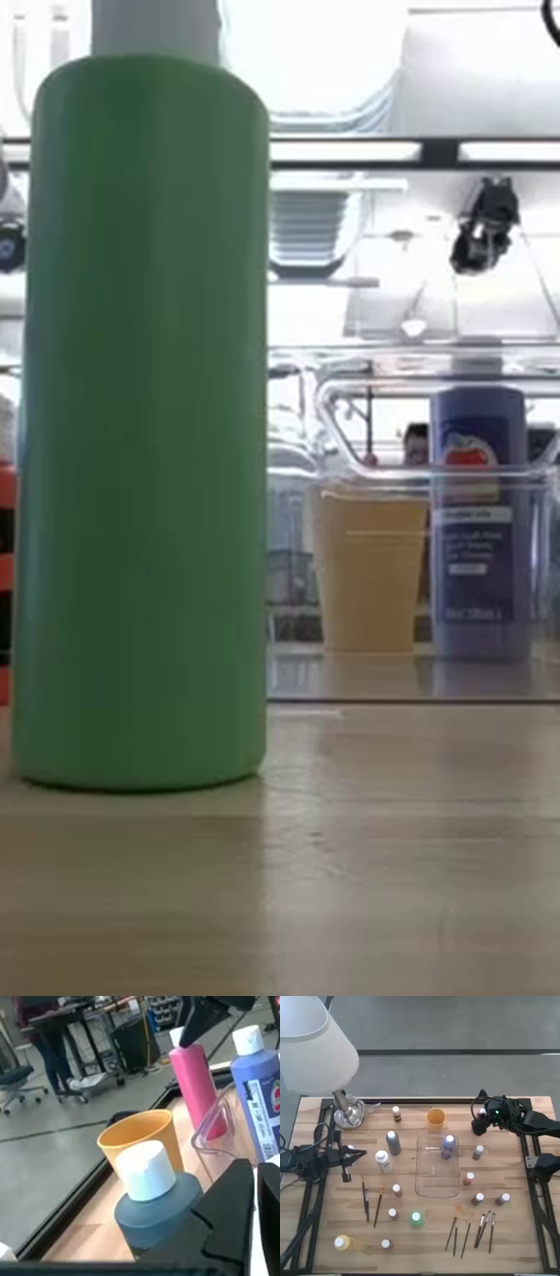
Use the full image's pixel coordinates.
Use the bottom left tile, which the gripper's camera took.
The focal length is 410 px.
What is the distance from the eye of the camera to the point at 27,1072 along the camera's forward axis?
4136 millimetres

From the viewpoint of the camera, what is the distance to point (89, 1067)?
13.361 ft

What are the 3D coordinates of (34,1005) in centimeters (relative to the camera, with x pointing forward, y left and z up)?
(351.8, 84.7, 108.2)

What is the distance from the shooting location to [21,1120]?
3.473 meters

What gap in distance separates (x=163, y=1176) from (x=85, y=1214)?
0.295 m

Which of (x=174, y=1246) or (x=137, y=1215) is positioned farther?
(x=137, y=1215)

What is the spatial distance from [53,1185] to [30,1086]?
207.2cm

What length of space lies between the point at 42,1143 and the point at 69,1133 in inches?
7.61

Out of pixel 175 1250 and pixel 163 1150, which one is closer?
pixel 175 1250

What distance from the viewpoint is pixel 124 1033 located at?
3.713 meters

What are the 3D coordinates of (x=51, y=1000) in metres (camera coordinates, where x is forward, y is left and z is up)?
(3.570, 0.729, 1.148)

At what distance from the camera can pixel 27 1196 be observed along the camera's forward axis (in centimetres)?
238.0

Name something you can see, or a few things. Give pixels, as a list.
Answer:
- pink bottle [191,1091]
- cup [167,1137]

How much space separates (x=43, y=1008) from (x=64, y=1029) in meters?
0.236

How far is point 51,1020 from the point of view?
11.356 feet

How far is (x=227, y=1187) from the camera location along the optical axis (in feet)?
0.283

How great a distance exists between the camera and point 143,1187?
229 millimetres
